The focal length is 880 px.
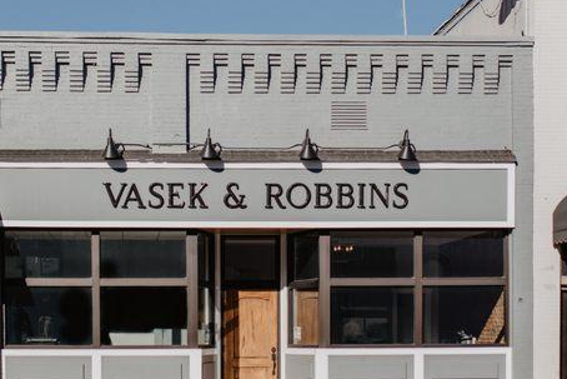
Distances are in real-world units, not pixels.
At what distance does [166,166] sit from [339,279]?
3.26 m

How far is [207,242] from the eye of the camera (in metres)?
14.3

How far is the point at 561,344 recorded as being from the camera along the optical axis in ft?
46.3

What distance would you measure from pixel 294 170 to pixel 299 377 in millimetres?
3405

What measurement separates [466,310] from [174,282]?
15.5ft

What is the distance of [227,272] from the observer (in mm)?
14683

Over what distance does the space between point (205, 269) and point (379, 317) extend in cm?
290

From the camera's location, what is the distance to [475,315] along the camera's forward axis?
46.6 ft

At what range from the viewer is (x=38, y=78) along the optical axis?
1378 centimetres

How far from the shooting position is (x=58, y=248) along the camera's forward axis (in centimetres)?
1364

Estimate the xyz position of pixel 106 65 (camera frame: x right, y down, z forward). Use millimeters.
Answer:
(-2800, -1959, 13825)

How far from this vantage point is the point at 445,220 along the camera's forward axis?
45.5ft

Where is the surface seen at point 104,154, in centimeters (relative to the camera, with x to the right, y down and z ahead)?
(-276, -54, 1341)

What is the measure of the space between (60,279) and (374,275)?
16.3 feet

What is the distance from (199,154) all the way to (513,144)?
5.04 m

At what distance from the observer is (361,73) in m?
14.2

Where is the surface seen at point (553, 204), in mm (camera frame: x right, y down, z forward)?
(4293, 240, 14061)

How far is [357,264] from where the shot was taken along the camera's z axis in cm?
1404
